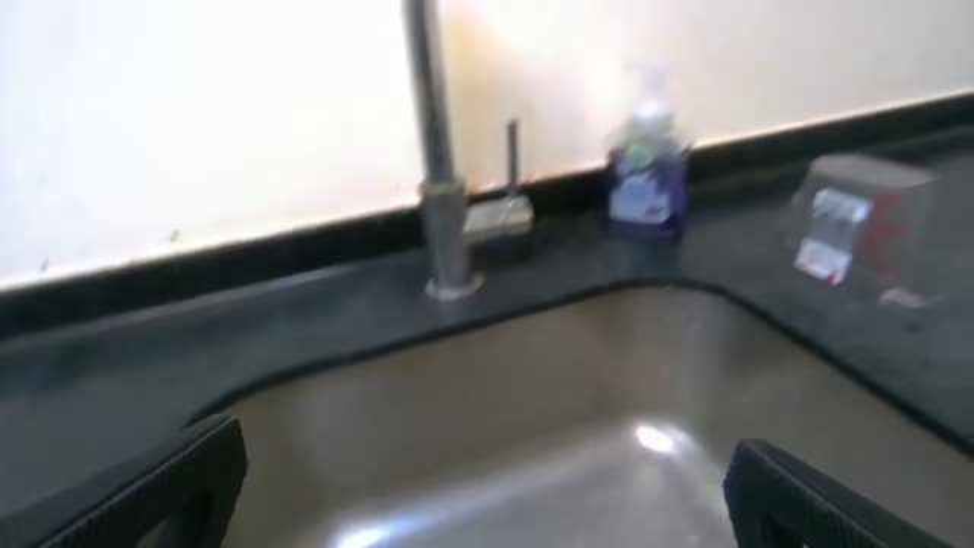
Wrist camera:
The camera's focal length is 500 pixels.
Input: Distance from the jaw tips to the blue soap bottle at 647,175 along the approach axis?
Output: 389 mm
Input: lateral offset of the blue soap bottle at 647,175 from the gripper fingers?
Output: 145 mm right
